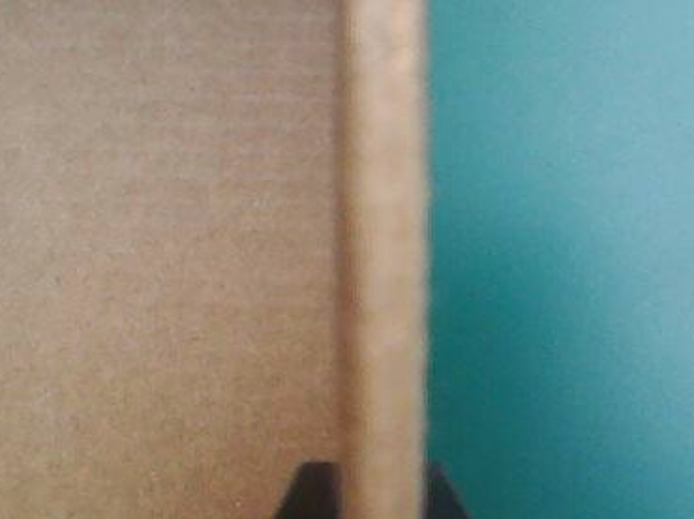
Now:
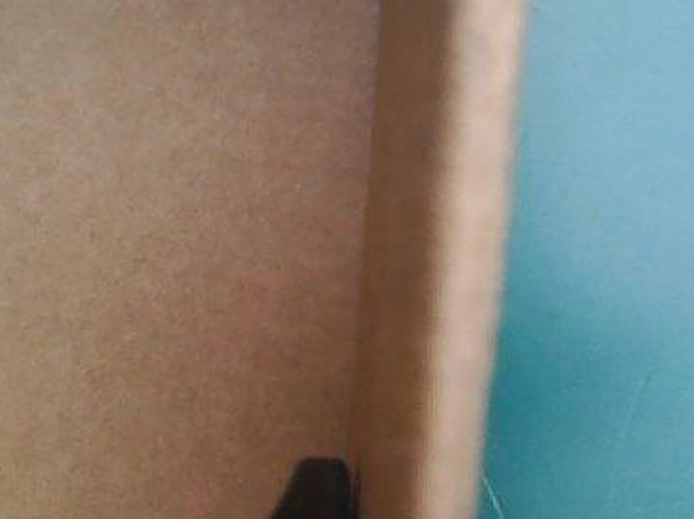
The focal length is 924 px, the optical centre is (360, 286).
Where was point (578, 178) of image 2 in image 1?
[650, 476]
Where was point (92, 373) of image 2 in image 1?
out of view
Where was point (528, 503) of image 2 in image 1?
out of view
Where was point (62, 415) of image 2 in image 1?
out of view
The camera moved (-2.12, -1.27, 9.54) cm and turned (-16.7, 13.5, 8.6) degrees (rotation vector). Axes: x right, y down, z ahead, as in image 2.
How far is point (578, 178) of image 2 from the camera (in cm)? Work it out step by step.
Same point in image 1: (650, 476)
Lens distortion: small
With the camera's turn undone = (650, 476) rotated by (16.7, -13.5, -8.6) degrees = (425, 174)
Disparity in x = 425 − 578 = -153 px
Pixels from centre = 425 − 360 = 65 px
Depth = (focal length × move right − pixels from centre × move ahead) ÷ disparity = (924 × (-2.12) − 65 × 9.54) ÷ (-153) = (-1958.88 − 620.1) ÷ (-153) = -2578.98 ÷ (-153) = 16.9 cm
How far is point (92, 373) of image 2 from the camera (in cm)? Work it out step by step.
Same point in image 1: out of view, so can't triangulate
Depth ≈ 15.5 cm
